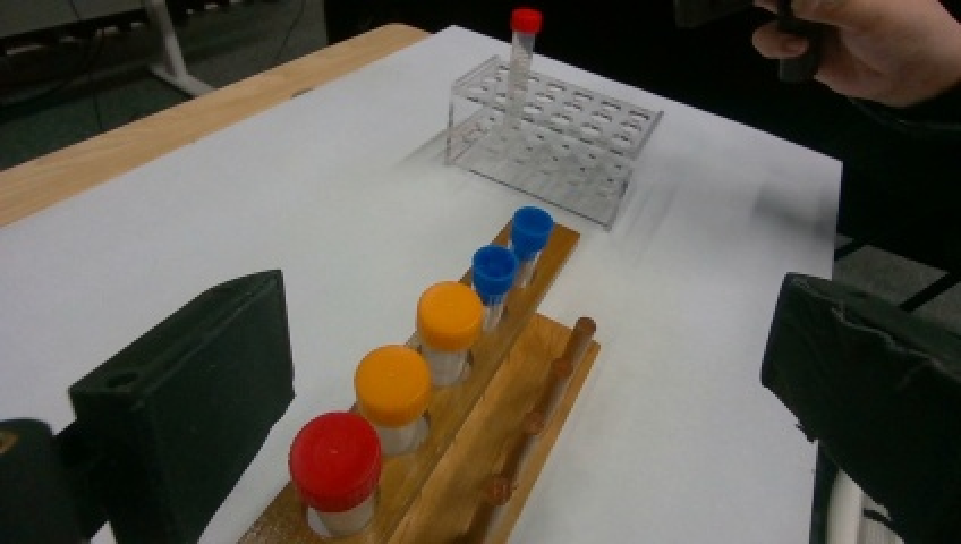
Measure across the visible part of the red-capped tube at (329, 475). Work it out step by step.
True size: about 1.9 cm
Opposite edges: (293, 480), (378, 469)
Size in pixels = sqrt((378 - 293)^2 + (480 - 469)^2) = 86 px
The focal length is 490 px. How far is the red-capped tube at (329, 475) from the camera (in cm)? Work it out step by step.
Distance from the camera = focal length * true size / size in pixels = 490 * 1.9 / 86 = 10.8 cm
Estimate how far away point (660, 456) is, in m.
0.262
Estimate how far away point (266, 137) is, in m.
0.430
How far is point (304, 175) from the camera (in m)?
0.398
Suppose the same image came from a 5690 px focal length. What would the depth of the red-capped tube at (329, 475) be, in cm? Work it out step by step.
Distance from the camera = focal length * true size / size in pixels = 5690 * 1.9 / 86 = 125.7 cm
